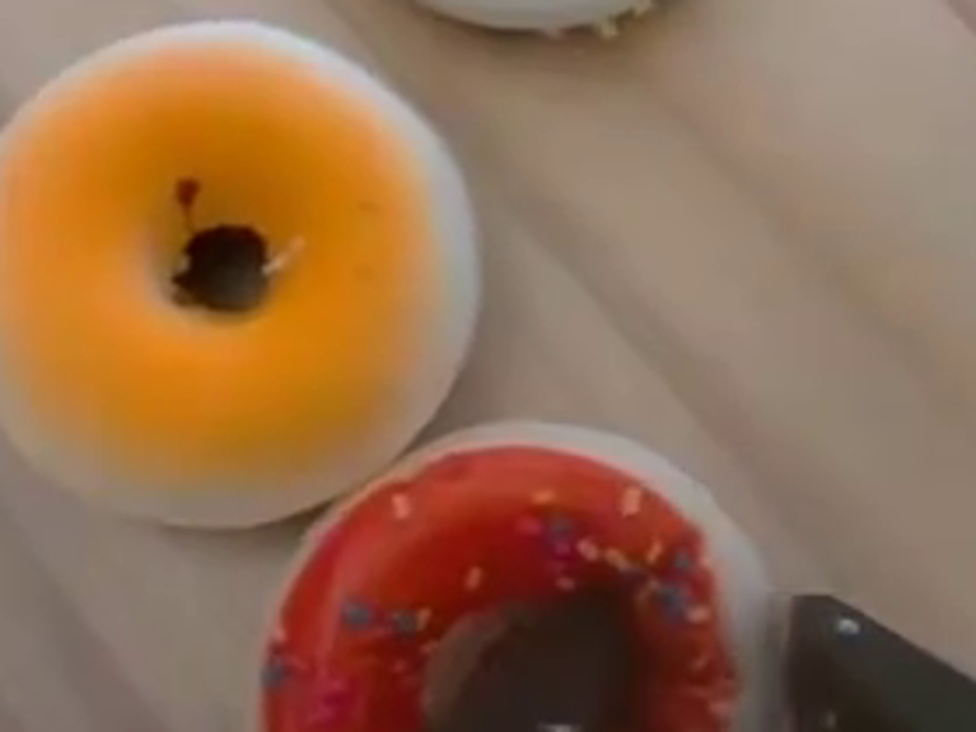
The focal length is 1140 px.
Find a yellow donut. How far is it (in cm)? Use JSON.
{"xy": [218, 267], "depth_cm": 11.0}
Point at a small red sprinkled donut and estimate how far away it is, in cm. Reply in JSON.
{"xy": [522, 513], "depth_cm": 10.0}
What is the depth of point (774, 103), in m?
0.128
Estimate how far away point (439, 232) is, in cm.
10.5
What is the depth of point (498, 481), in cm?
10.2
